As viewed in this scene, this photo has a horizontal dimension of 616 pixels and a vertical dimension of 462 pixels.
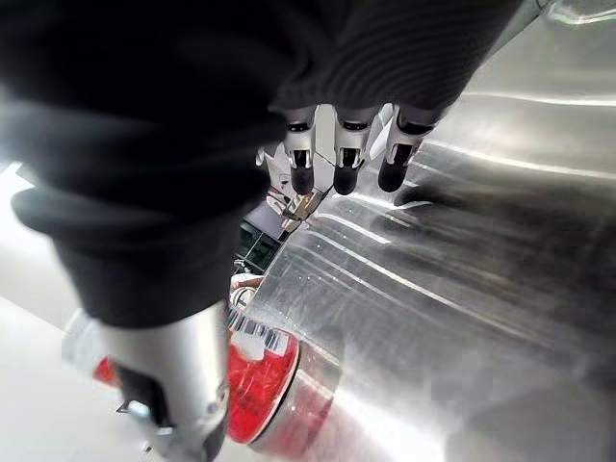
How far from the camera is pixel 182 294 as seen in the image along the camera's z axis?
0.213ft

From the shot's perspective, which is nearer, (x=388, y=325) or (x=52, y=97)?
(x=52, y=97)

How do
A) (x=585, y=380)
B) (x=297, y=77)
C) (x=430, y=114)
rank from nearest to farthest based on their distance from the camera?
(x=297, y=77), (x=430, y=114), (x=585, y=380)

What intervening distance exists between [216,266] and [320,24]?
53mm

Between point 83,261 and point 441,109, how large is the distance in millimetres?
104

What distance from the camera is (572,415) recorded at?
123 millimetres

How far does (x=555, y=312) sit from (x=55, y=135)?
0.207 m

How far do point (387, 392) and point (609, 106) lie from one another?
23.5 centimetres

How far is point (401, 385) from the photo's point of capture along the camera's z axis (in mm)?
179

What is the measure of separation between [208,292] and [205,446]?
0.053m

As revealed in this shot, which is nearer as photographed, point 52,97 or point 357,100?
point 52,97

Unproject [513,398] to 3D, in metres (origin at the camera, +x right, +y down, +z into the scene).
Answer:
(0.104, 0.077, 0.141)

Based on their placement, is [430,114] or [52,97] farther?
[430,114]

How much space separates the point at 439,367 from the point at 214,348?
14.8 cm

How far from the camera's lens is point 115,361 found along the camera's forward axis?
0.072m

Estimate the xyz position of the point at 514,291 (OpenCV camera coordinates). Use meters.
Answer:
(0.124, 0.029, 0.169)

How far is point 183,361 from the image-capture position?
0.239 ft

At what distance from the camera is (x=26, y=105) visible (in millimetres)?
45

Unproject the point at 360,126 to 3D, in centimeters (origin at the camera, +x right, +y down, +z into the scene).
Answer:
(2.9, -5.5, 14.1)

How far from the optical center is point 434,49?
0.066 metres

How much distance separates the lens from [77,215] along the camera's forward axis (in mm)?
52

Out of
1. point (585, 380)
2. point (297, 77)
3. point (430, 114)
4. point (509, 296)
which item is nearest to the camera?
point (297, 77)

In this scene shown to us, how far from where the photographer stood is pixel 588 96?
198 mm
